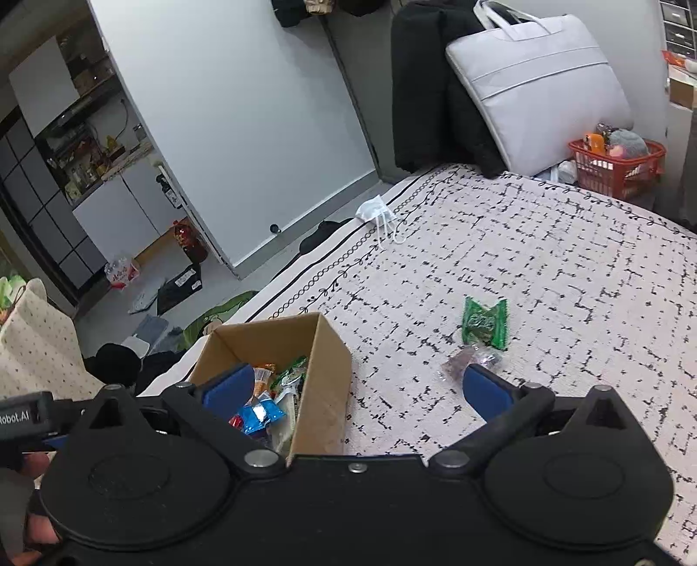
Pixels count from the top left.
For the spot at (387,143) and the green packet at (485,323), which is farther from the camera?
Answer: The spot at (387,143)
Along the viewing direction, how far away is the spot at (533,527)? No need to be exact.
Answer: About 3 cm
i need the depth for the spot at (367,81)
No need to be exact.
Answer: About 131 cm
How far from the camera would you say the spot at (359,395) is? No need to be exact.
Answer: About 35 cm
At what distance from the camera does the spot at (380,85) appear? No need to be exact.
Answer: About 127 cm
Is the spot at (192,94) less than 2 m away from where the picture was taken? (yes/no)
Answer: Yes
